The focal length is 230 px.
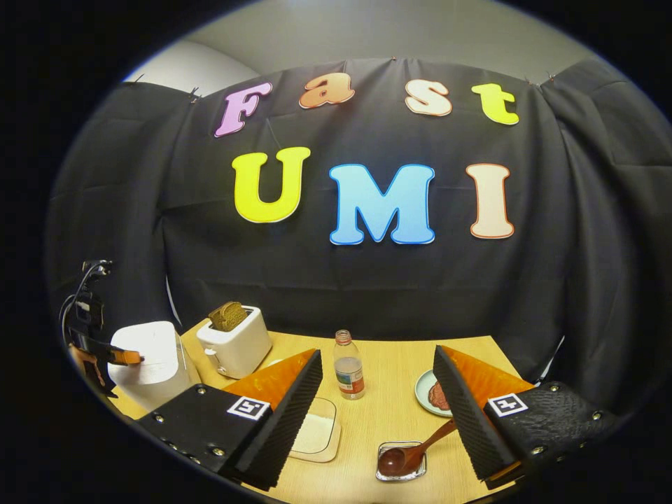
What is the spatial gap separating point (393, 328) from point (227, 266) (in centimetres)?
69.9

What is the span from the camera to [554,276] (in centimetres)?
52.8

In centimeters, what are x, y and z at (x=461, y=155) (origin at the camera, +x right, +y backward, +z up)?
(41.3, -61.4, 38.6)

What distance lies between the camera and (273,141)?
28.92 inches

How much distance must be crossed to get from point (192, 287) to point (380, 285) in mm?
827

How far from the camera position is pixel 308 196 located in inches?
29.22

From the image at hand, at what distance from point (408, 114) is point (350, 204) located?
443 mm

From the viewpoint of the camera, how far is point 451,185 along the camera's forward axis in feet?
2.097

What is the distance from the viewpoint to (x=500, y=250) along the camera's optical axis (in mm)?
623

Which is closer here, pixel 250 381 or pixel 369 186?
pixel 250 381

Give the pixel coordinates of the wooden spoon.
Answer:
(409, 455)

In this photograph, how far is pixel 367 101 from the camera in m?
0.653

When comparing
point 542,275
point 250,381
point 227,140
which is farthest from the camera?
point 227,140

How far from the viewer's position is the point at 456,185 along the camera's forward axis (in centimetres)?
63.5

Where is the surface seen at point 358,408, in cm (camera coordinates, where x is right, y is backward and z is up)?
(2.9, -38.4, -39.4)

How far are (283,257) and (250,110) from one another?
73.9cm

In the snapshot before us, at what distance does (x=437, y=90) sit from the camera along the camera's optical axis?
0.595m

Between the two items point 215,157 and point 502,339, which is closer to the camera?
point 502,339
